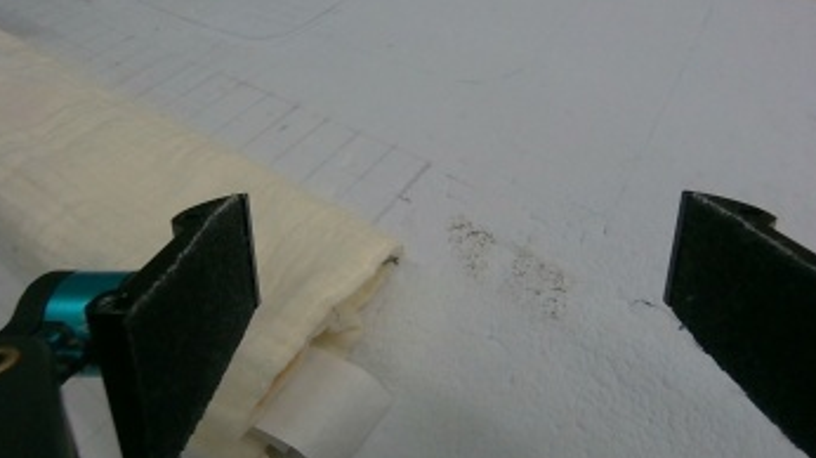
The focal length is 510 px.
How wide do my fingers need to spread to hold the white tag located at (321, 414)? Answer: Approximately 2.8 cm.
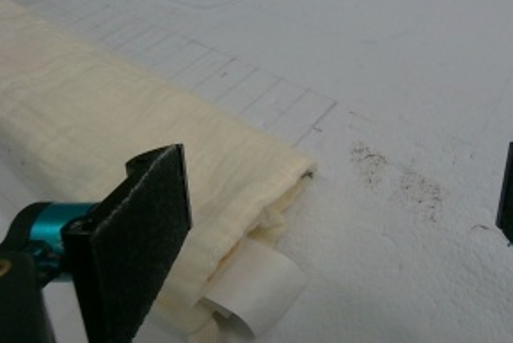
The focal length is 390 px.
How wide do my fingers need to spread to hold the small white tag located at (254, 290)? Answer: Approximately 3.0 cm.
